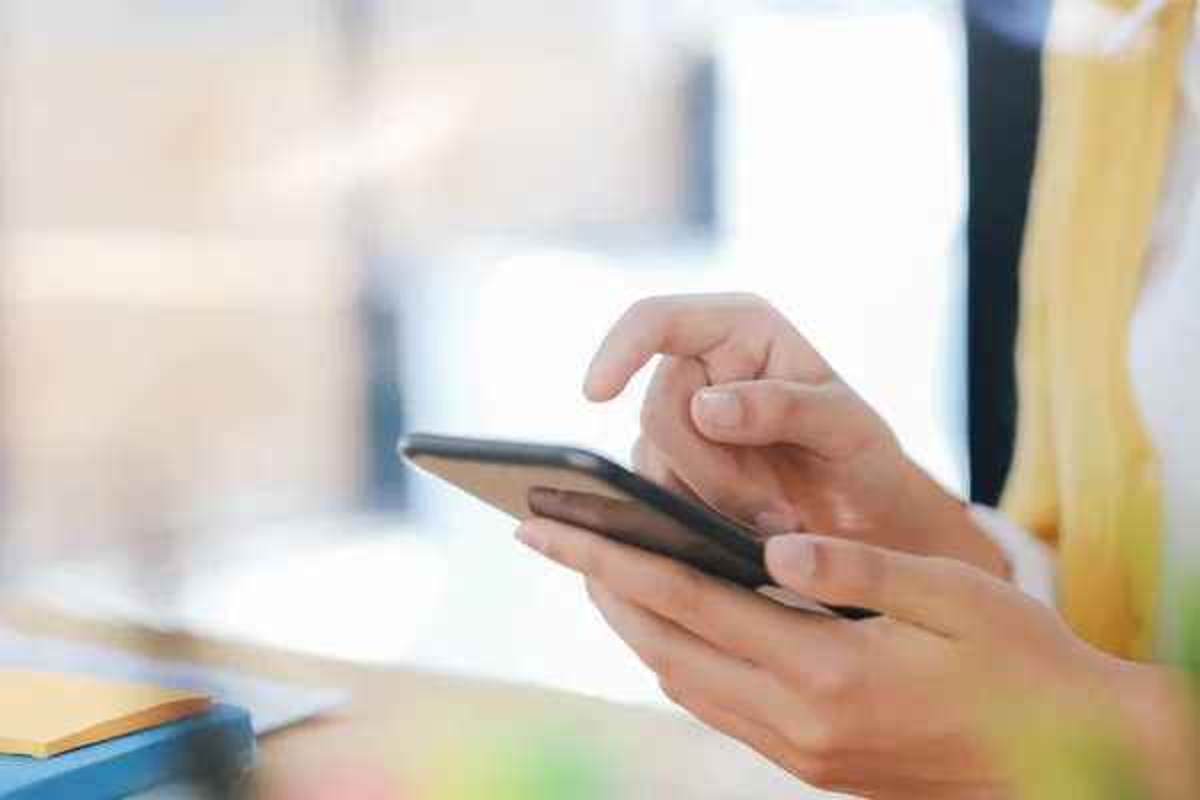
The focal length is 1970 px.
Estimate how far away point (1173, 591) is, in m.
0.774
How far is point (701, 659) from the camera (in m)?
0.602
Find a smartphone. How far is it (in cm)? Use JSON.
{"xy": [607, 507], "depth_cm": 54.6}
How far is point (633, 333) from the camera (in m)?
0.656
